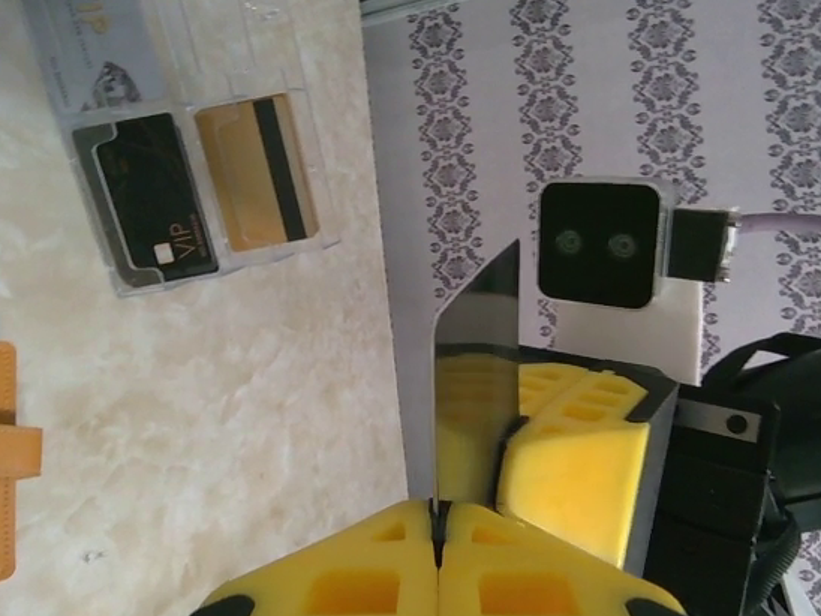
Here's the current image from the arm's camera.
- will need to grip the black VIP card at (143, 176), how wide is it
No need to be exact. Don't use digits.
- Six centimetres.
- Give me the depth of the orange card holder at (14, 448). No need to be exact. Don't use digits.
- Twenty-five centimetres.
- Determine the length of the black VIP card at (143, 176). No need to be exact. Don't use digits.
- Nine centimetres.
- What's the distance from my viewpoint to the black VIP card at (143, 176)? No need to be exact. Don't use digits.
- Thirty-two centimetres.
